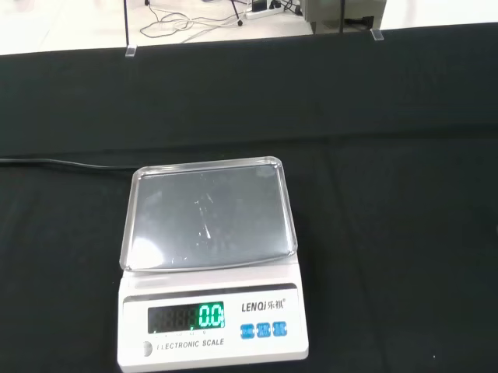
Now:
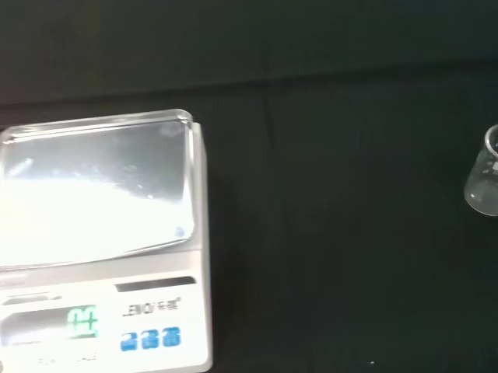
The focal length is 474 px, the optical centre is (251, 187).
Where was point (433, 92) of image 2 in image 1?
[466, 148]
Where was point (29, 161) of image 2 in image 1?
[159, 192]
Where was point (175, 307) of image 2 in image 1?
[281, 306]
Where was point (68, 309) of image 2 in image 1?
[200, 305]
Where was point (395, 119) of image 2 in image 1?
[436, 169]
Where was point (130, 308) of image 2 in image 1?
[247, 305]
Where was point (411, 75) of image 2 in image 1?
[446, 135]
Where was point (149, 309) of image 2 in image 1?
[262, 307]
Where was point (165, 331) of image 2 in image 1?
[274, 324]
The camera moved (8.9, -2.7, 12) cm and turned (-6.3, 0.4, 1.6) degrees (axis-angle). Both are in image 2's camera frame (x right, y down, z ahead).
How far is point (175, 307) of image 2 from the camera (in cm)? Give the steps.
Same point in image 1: (281, 306)
Lens distortion: small
Corrected for the turn = (281, 306) rotated by (6.3, -0.4, -1.6) degrees = (280, 251)
Disparity in x = 280 − 175 = 105 px
Pixels from centre = 280 − 251 = 29 px
Depth = (focal length × move right − pixels from centre × move ahead) ÷ disparity = (474 × 8.9 − 29 × 12) ÷ 105 = (4218.6 − 348) ÷ 105 = 3870.6 ÷ 105 = 36.9 cm
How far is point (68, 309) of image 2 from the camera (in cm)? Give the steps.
Same point in image 1: (200, 305)
Lens distortion: small
Corrected for the turn = (200, 305) rotated by (6.3, -0.4, -1.6) degrees = (200, 252)
Disparity in x = 200 − 68 = 132 px
Pixels from centre = 200 − 251 = -51 px
Depth = (focal length × move right − pixels from centre × move ahead) ÷ disparity = (474 × 8.9 − (-51) × 12) ÷ 132 = (4218.6 − (-612)) ÷ 132 = 4830.6 ÷ 132 = 36.6 cm
